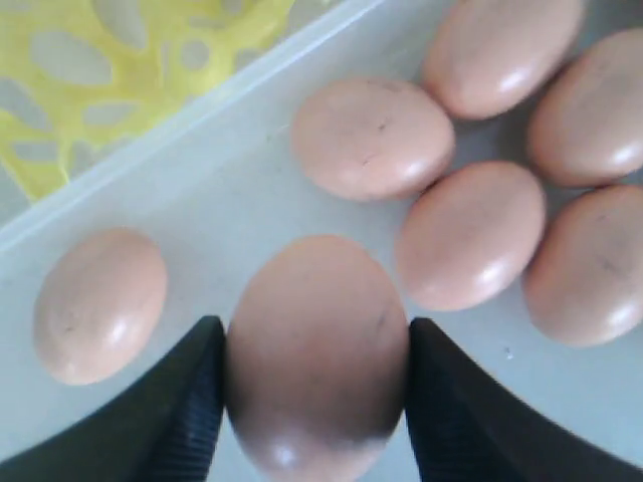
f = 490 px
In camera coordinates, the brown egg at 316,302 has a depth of 10.6 centimeters.
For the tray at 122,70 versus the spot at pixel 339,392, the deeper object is the tray at 122,70.
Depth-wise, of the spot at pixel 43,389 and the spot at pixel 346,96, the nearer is the spot at pixel 346,96.
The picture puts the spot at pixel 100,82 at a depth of 19.9 centimeters.
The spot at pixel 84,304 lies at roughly 16.9 centimeters from the camera.
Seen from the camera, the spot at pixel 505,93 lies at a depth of 16.7 centimeters.
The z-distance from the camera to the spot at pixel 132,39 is 19.8 centimeters.
